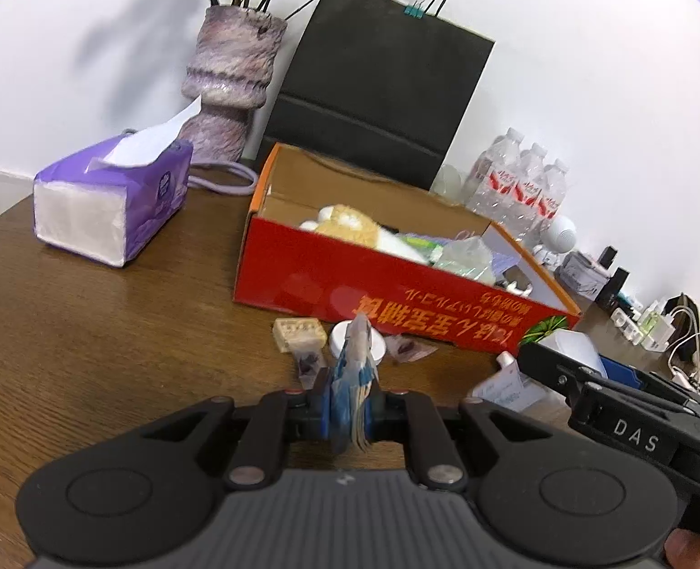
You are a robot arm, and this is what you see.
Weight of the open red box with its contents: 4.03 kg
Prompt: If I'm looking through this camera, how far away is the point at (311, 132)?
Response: approximately 44.6 centimeters

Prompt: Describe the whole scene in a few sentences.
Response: A cluttered brown table stands against a white wall, with an open red box of assorted items in the middle and a purple tissue pack on the left. Behind them are a mottled vase, a large black bag-like item and several clear bottles with red and white labels. A black gripper in the foreground is pinching a small crumpled wrapper.

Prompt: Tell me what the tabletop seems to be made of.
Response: The tabletop seems to be made of brown wood or a wood-look material.

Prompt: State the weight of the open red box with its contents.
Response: The open red box with its contents weighs 4.03 kg.

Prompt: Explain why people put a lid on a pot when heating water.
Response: A lid traps heat and steam, so the water comes to a boil faster and uses less energy.

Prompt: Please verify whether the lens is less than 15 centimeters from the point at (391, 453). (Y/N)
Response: N

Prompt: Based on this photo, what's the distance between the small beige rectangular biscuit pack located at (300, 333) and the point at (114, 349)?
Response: approximately 12.4 centimeters

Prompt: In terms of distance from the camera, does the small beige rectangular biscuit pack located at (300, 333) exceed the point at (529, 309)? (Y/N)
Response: N

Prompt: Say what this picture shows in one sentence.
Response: A black gripper holds a small crumpled wrapper above a wooden table with a red cardboard box, a purple tissue pack, a vase and water bottles on it.

